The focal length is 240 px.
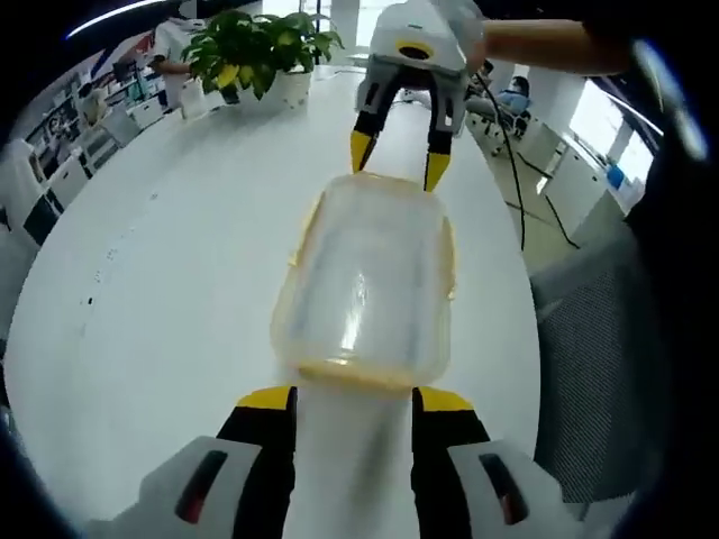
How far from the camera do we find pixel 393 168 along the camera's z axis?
1.175 feet

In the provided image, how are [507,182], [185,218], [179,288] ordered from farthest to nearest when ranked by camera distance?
[507,182]
[185,218]
[179,288]

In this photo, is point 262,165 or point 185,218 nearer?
point 185,218

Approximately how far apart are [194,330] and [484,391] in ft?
0.93

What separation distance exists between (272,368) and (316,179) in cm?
26.1

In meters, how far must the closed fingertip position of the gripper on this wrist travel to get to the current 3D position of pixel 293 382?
0.08

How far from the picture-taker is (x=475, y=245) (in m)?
0.28

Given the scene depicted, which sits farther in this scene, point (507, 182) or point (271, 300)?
point (507, 182)

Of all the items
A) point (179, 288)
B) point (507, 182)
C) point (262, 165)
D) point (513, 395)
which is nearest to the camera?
point (513, 395)

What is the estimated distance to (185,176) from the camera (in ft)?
1.04

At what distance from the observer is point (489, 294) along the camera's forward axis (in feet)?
0.80

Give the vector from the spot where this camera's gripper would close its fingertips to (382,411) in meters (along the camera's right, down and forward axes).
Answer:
(0.024, 0.058, 0.047)

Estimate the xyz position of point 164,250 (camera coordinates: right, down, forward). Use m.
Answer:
(-0.245, -0.035, 0.231)

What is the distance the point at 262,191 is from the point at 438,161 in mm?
233

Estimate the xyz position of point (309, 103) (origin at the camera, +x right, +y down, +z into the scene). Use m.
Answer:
(-0.133, -0.498, 0.538)

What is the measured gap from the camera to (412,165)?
37.4 centimetres

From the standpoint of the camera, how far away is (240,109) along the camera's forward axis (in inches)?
20.12

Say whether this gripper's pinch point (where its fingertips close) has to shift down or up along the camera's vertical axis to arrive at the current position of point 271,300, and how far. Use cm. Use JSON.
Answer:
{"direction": "up", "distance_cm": 2.9}

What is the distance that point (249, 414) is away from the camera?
0.07 m

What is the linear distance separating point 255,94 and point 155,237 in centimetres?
37.8

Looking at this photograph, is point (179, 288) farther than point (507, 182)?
No

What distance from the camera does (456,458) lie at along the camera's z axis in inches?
1.88

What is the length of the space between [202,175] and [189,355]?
0.31 metres

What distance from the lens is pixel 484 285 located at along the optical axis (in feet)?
0.82

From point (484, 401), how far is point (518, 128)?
4170 mm

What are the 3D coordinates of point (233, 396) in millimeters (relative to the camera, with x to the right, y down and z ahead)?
(-103, 99, 162)

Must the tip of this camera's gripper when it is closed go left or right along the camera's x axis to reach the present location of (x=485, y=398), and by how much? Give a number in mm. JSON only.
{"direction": "right", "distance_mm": 126}
